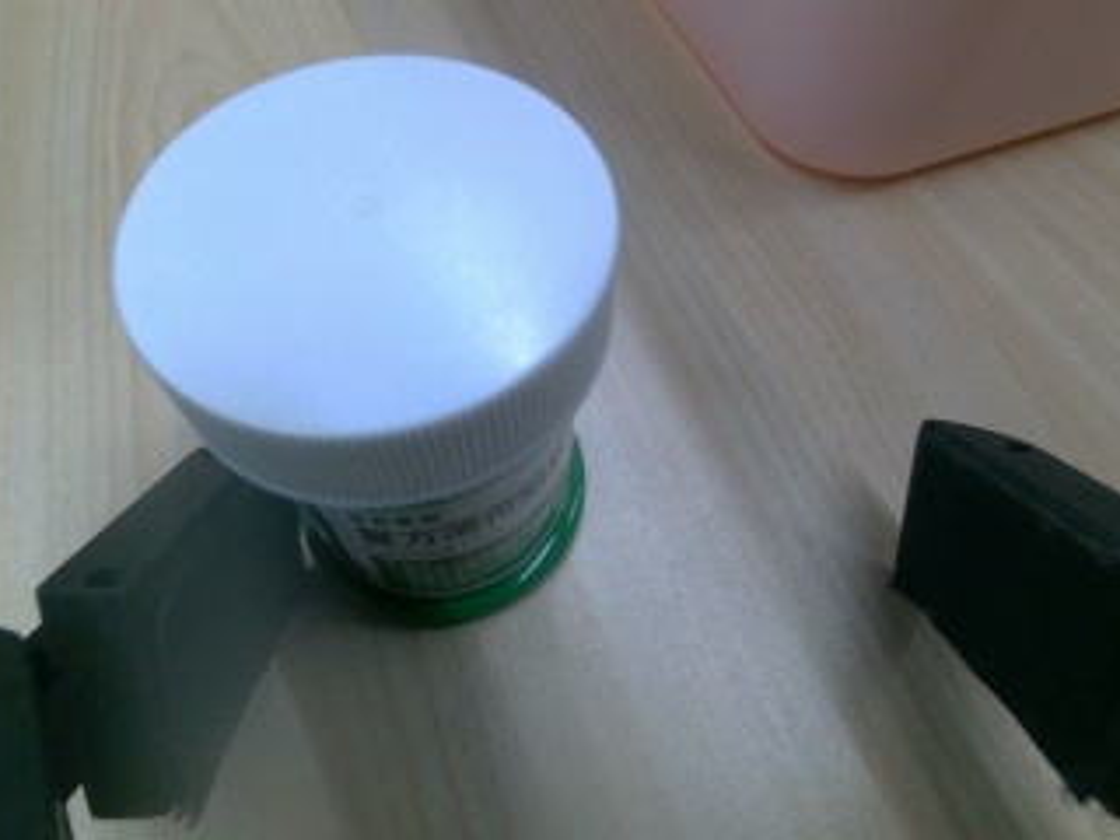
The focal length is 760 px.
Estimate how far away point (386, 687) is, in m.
0.096
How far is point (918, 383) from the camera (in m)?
0.115
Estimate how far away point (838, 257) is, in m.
0.127
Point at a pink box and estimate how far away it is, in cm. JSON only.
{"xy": [880, 85], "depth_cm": 11.5}
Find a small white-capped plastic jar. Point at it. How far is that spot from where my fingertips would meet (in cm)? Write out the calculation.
Where the fingertips would meet: pixel (590, 463), depth ≈ 11.2 cm
Small white-capped plastic jar: pixel (369, 243), depth ≈ 6.0 cm
Forward = object depth - fingertip depth = 6.0 - 11.2 = -5.2 cm
Right of the fingertips ≈ -2.2 cm
Down from the fingertips ≈ -2.1 cm
Distance = √(forward² + right² + down²) = √((-5.2)² + (-2.2)² + (-2.1)²) = 6.0 cm
